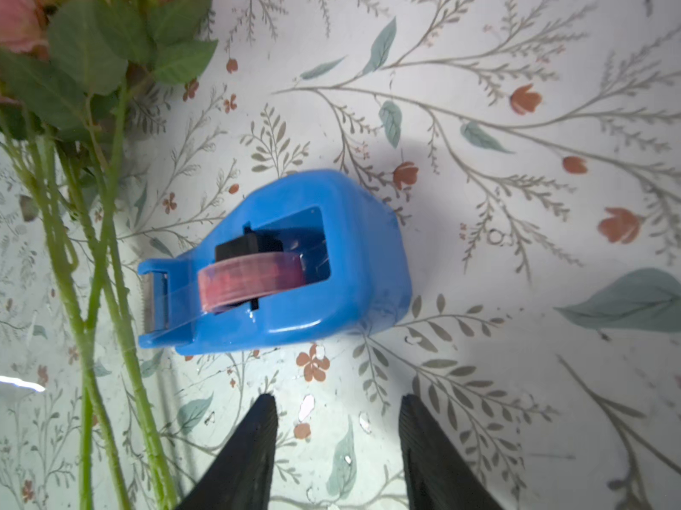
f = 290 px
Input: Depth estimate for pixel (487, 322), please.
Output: 11.2 cm.
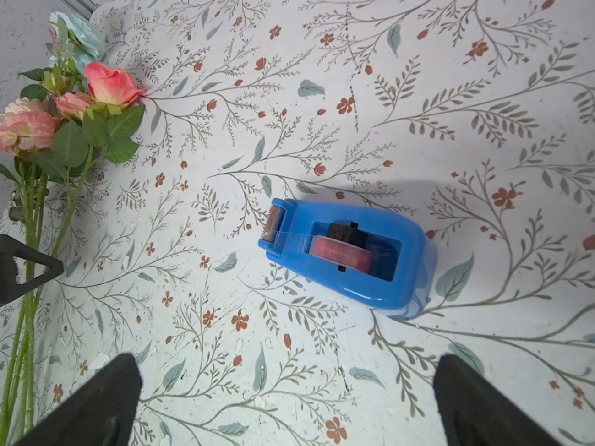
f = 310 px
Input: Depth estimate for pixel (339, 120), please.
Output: 27.7 cm.
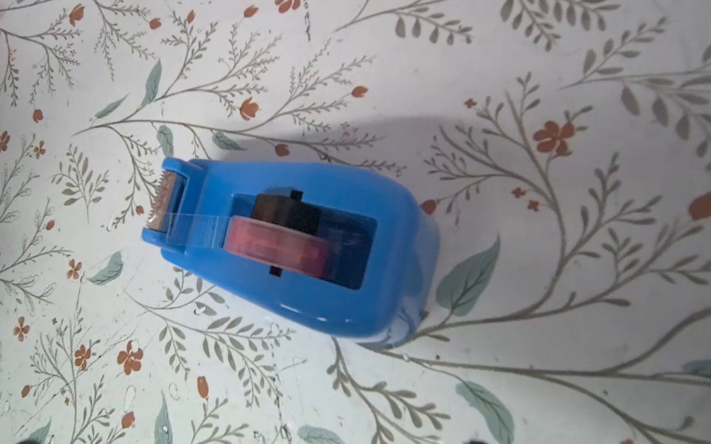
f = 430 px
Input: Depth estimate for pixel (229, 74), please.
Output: 22.9 cm.
